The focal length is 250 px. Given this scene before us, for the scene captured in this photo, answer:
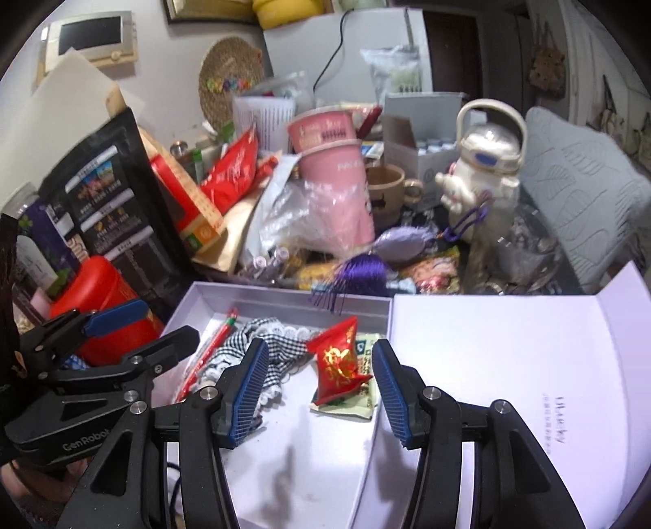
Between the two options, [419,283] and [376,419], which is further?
[419,283]

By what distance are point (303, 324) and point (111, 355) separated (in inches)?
8.21

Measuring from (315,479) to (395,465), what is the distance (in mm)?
84

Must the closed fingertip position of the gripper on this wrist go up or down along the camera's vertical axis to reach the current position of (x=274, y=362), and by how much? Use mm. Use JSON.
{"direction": "down", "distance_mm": 38}

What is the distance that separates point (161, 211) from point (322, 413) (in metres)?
0.260

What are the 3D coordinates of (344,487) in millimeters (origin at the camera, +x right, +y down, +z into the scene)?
(19, 166, 146)

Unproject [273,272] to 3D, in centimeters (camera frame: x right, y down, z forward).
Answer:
(-4.7, -0.4, 24.6)

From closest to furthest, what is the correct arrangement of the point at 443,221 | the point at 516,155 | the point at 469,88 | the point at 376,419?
the point at 376,419 < the point at 516,155 < the point at 443,221 < the point at 469,88

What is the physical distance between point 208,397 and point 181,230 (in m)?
0.224

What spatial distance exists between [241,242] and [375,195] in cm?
18.3

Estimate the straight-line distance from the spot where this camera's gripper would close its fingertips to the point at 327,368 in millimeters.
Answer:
68

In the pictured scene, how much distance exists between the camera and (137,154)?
182mm

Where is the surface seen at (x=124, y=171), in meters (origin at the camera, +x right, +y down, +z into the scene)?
(-0.203, -0.110, 0.183)

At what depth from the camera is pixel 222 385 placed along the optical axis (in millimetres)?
81

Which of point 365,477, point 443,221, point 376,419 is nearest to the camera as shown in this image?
point 365,477

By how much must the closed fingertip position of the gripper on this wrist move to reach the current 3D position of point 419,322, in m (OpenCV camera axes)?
(0.074, -0.002, 0.050)

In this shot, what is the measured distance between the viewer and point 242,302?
10.33 inches

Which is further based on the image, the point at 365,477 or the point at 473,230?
the point at 473,230

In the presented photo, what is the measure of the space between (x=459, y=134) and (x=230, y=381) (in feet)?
1.110

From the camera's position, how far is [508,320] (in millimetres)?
153

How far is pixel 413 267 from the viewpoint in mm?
250

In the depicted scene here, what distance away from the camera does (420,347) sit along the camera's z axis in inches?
6.45

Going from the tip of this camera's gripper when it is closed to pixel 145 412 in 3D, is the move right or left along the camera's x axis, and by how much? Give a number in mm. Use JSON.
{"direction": "left", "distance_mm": 60}

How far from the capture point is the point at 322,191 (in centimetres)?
24.2

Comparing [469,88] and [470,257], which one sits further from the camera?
[469,88]

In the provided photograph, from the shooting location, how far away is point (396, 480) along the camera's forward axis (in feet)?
0.344

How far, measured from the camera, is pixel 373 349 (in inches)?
4.52
